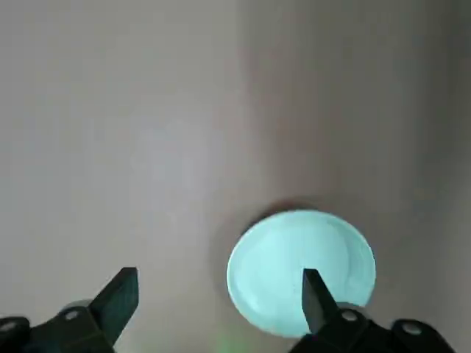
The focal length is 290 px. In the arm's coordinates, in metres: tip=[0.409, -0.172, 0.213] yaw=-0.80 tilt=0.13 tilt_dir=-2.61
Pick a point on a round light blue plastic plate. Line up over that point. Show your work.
Round light blue plastic plate: pixel (290, 242)
Spot straight below the gripper: (238, 177)
Error right in the picture ≈ 0.069 m
Error up in the picture ≈ -0.088 m
Picture right, in the arm's axes = (cos(yaw), sin(yaw)) = (cos(-0.80), sin(-0.80)) = (0.697, -0.717)
Picture up, in the arm's axes = (-sin(yaw), cos(yaw)) = (0.717, 0.697)
Move = error right × picture right + error up × picture up = 0.069 × (0.697, -0.717) + (-0.088) × (0.717, 0.697) = (-0.015, -0.111) m
Target = tip + move = (0.409, -0.172) + (-0.015, -0.111) = (0.394, -0.283) m
Distance to move = √((-0.015)² + (-0.111)²) = 0.112 m
Already lined up (within 0.02 m)? 0.112 ≥ 0.02, so no
